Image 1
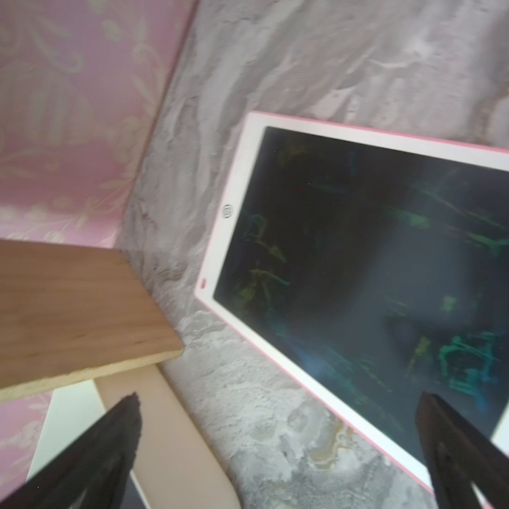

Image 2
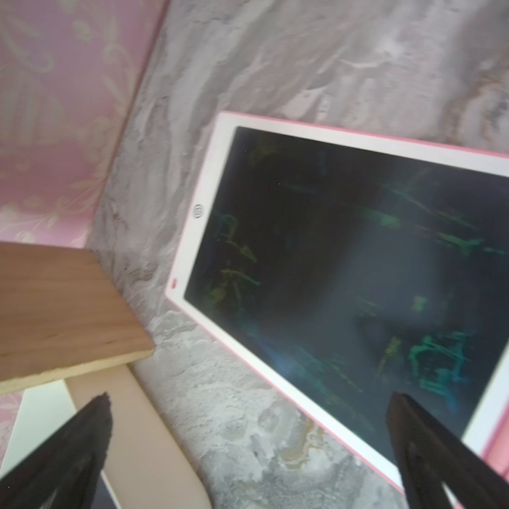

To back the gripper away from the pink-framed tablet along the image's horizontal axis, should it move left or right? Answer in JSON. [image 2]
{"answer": "left"}
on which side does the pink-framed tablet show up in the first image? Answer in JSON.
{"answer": "right"}
